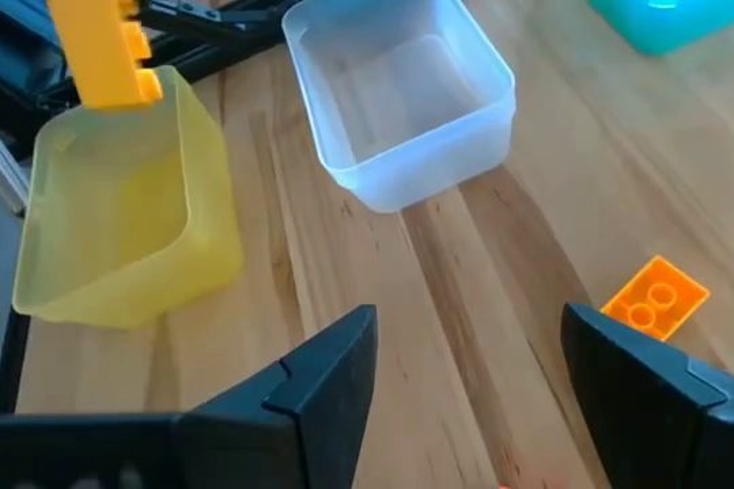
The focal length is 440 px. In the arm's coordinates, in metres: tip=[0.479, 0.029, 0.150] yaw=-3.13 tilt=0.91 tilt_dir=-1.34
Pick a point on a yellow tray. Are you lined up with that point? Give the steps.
Yellow tray: pixel (125, 232)
Going straight down, the gripper lands at: (526, 416)
Error right in the picture ≈ -0.311 m
Error up in the picture ≈ 0.151 m
Picture right, in the arm's axes = (cos(yaw), sin(yaw)) = (cos(-3.13), sin(-3.13)) = (-1.000, -0.012)
Picture up, in the arm's axes = (-sin(yaw), cos(yaw)) = (0.012, -1.000)
Move = error right × picture right + error up × picture up = -0.311 × (-1.000, -0.012) + 0.151 × (0.012, -1.000) = (0.313, -0.147) m
Target = tip + move = (0.479, 0.029) + (0.313, -0.147) = (0.792, -0.118) m
Length of the move = √(0.313² + (-0.147)²) = 0.346 m
Lined up (within 0.02 m)? 0.346 ≥ 0.02, so no
